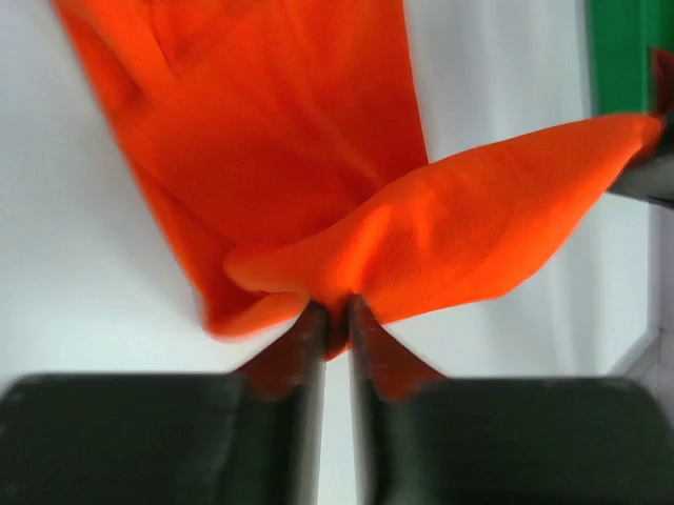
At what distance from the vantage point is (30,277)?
20.5 cm

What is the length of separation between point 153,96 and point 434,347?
310 millimetres

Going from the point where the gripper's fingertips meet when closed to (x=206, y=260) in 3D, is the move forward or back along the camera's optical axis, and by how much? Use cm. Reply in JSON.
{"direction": "forward", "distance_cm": 9.1}

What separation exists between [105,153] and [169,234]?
0.178 feet

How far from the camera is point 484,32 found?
0.375 metres

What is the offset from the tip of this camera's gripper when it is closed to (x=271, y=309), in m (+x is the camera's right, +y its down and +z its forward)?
(-0.037, 0.020, 0.088)

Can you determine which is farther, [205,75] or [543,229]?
[205,75]

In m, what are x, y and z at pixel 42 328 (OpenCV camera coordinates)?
(-0.156, 0.044, 0.211)

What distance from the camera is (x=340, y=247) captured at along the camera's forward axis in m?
0.143

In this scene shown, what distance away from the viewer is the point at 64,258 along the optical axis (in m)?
0.213

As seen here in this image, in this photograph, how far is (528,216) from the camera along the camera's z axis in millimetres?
164

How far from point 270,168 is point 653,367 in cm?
85.0

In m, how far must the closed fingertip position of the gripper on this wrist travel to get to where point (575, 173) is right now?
0.114

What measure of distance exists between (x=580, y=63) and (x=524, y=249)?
17.33 inches

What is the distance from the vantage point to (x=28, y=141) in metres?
0.201

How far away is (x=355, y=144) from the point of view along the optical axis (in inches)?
11.40

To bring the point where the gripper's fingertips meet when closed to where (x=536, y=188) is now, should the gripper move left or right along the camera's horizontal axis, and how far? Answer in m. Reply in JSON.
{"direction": "right", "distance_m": 0.085}

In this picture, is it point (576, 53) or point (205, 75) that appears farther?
point (576, 53)

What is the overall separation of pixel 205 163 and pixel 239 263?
65 millimetres

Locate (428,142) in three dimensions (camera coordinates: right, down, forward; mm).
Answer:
(79, -90, 346)

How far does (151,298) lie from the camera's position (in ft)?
0.785

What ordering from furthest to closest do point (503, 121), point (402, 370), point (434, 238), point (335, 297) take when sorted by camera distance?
point (503, 121) → point (434, 238) → point (335, 297) → point (402, 370)

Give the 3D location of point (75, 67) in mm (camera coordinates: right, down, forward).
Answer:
(-136, -93, 209)

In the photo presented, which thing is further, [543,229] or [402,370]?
[543,229]

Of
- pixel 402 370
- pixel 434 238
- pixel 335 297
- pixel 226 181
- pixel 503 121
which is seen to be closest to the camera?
pixel 402 370

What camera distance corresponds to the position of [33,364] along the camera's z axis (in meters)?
0.210

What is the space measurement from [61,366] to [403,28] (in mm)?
325
